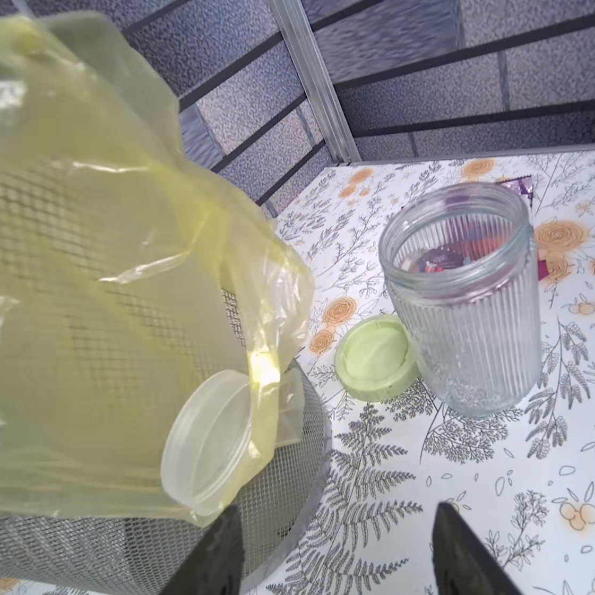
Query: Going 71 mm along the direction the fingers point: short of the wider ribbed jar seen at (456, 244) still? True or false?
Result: True.
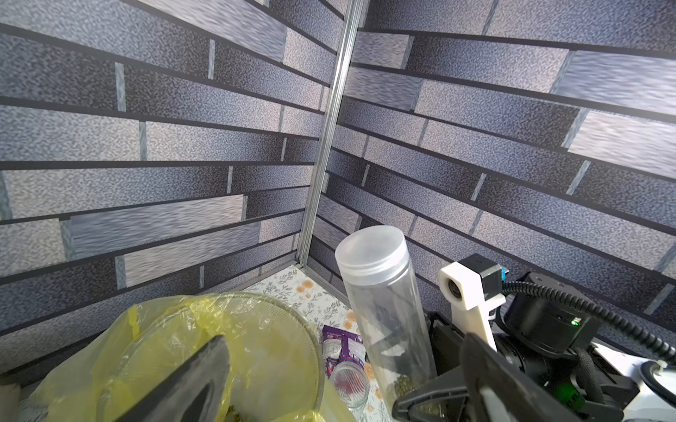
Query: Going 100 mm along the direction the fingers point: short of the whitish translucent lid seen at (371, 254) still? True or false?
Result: False.
